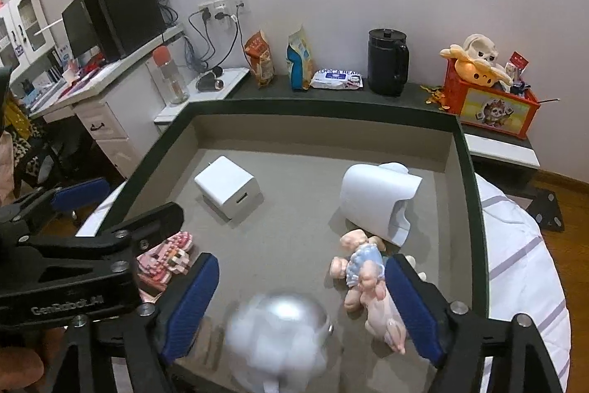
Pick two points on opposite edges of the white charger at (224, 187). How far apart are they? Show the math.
Real size ≈ 4.0 cm
Opposite edges: (211, 201), (243, 169)
Apparent size = √((243 - 211)² + (201 - 169)²) = 45 px
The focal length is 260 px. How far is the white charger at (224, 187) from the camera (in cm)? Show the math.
Distance from the camera = focal length × real size / apparent size = 260 × 4.0 / 45 = 23.1 cm
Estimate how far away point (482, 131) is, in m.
0.693
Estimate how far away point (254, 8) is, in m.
0.837
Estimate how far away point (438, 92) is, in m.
0.831
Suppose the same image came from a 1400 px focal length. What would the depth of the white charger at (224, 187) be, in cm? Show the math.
Distance from the camera = focal length × real size / apparent size = 1400 × 4.0 / 45 = 124.4 cm
